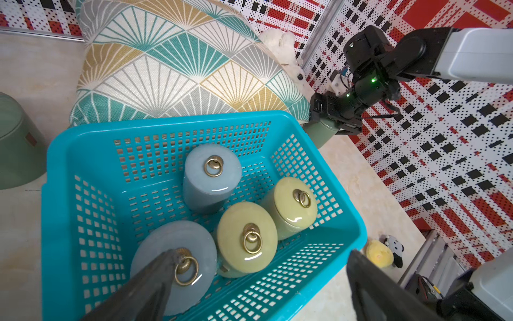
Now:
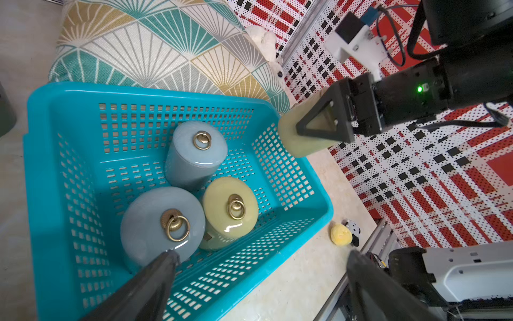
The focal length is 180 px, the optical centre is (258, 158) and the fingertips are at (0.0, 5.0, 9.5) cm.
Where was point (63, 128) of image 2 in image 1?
[82, 169]
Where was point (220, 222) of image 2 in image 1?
[234, 256]
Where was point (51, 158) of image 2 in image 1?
[66, 204]
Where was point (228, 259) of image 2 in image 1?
[253, 285]
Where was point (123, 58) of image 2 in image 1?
[132, 93]
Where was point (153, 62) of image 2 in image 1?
[162, 92]
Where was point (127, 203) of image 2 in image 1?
[147, 232]
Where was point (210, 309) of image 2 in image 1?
out of view
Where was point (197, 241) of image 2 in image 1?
[210, 277]
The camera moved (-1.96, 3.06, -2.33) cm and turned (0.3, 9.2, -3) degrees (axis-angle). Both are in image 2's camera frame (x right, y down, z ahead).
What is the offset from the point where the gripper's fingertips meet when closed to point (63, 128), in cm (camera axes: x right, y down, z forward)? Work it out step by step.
In image 1: (82, 169)
Lens distortion: small
Without the rotation = (82, 169) rotated by (-0.3, -9.2, 3) degrees = (14, 160)
Shift in x = 14 - 63 = -49 px
Pixels from centre = 14 - 258 = -244 px
Depth = (focal length · move right - pixels from centre · move ahead) / shift = (180 · (-1.96) - (-244) · (-2.33)) / (-49) = (-352.8 - 568.52) / (-49) = -921.32 / (-49) = 18.8 cm
Right of the camera ≈ -20.4 cm
Down from the camera ≈ -2.9 cm
Offset = (right, down, depth) - fingertips = (-20.4, -2.9, 18.8) - (0.0, 5.0, 9.5) = (-20.4, -7.9, 9.3) cm
Between the fingers? no
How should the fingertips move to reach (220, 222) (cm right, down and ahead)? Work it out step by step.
In image 1: (234, 256)
Lens distortion: small
Without the rotation = (234, 256) rotated by (-0.3, -9.2, 3) degrees = (198, 259)
Shift in y = 259 - 222 = 37 px
Pixels from centre = 259 - 158 = 101 px
Depth = (focal length · move down - pixels from centre · move ahead) / shift = (180 · 3.06 - 101 · (-2.33)) / 37 = (550.8 - (-235.33)) / 37 = 786.13 / 37 = 21.2 cm
Right of the camera ≈ -4.5 cm
Down from the camera ≈ 7.0 cm
Offset = (right, down, depth) - fingertips = (-4.5, 7.0, 21.2) - (0.0, 5.0, 9.5) = (-4.5, 2.0, 11.7) cm
Between the fingers? no
